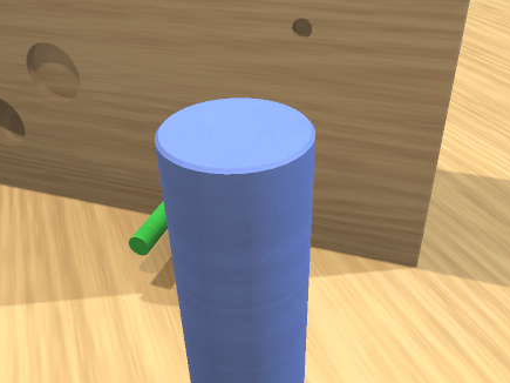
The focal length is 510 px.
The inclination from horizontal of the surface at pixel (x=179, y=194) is 90 deg.
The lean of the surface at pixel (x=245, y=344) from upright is 0 deg.
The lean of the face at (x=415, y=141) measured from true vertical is 0 deg.
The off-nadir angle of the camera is 56 deg.
